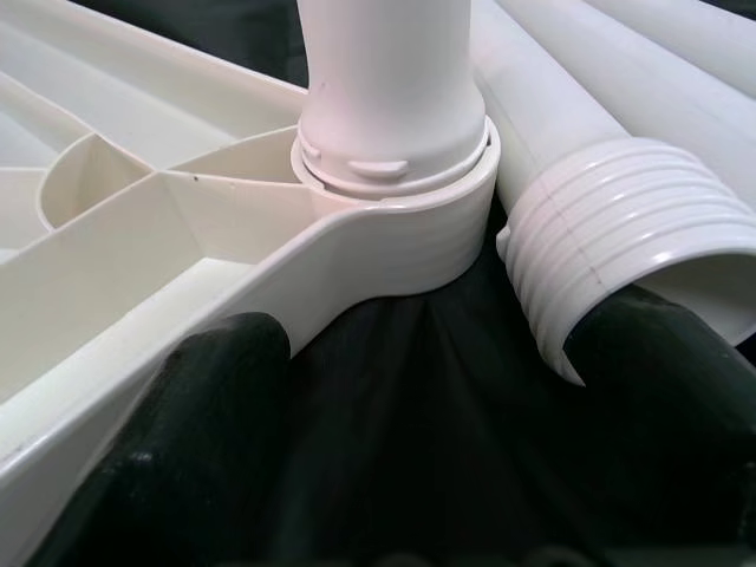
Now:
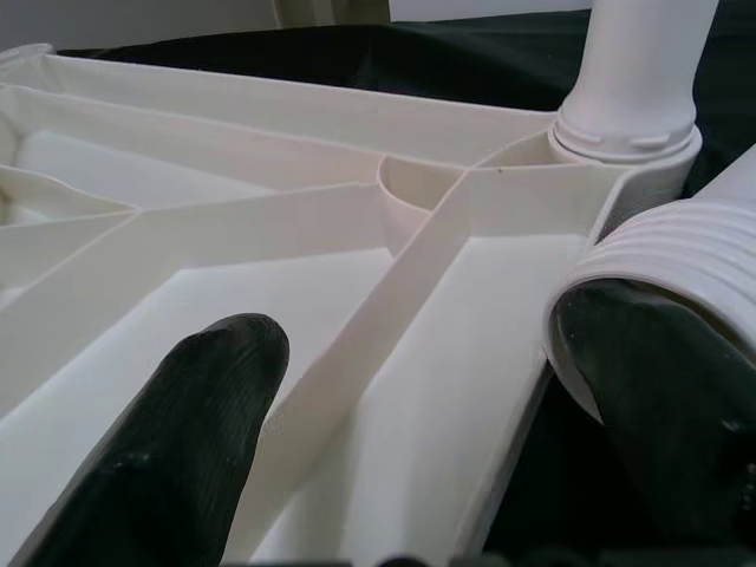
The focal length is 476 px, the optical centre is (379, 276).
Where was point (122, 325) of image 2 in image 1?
out of view
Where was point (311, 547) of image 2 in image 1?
out of view
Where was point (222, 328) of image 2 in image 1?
on the gripper
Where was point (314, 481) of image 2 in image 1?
out of view
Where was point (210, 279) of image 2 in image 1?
out of view
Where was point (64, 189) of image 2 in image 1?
out of view
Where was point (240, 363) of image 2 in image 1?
on the gripper
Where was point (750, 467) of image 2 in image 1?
on the gripper
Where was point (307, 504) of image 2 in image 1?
out of view
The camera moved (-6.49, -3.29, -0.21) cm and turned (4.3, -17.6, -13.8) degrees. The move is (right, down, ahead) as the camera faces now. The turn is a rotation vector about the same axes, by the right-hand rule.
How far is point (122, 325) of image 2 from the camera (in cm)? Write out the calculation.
Match in image 1: out of view, so can't triangulate
Estimated depth ≈ 18.6 cm
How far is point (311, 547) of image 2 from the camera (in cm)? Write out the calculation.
Match in image 1: out of view, so can't triangulate
Estimated depth ≈ 11.0 cm
